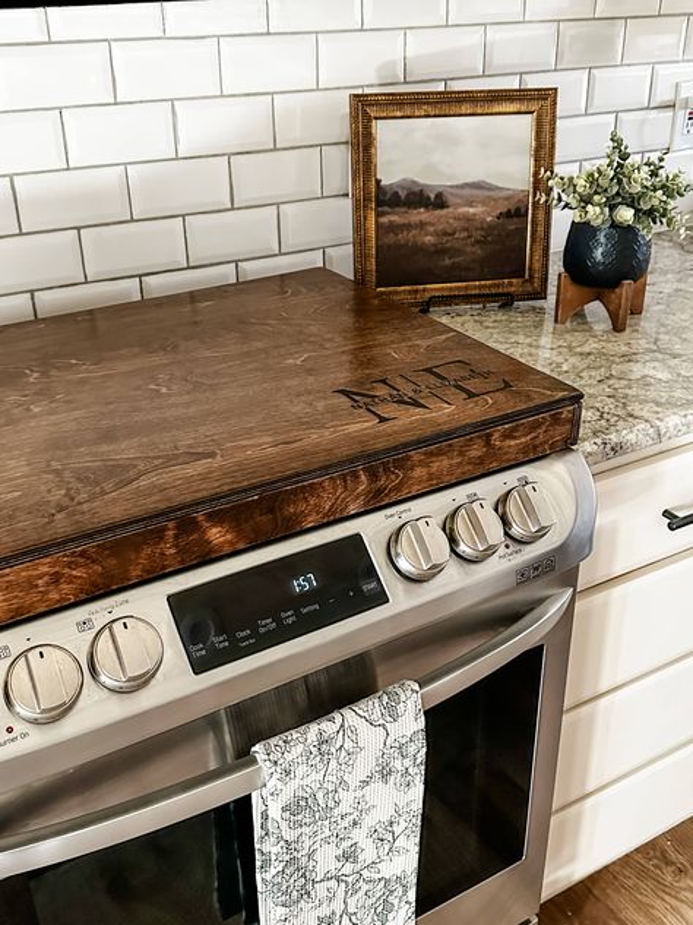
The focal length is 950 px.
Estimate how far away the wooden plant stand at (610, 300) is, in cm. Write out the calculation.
Endpoints: (555, 301), (644, 304)
True size ≈ 12.8 cm
Size in the image = sqrt((644 - 555)^2 + (304 - 301)^2) = 89 px
Depth = focal length * true size / size in the image = 950 * 12.8 / 89 = 136.6 cm
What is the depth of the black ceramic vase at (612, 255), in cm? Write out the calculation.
Endpoints: (562, 255), (651, 255)
True size ≈ 12.6 cm
Size in the image = 651 - 562 = 89 px
Depth = focal length * true size / size in the image = 950 * 12.6 / 89 = 134.5 cm
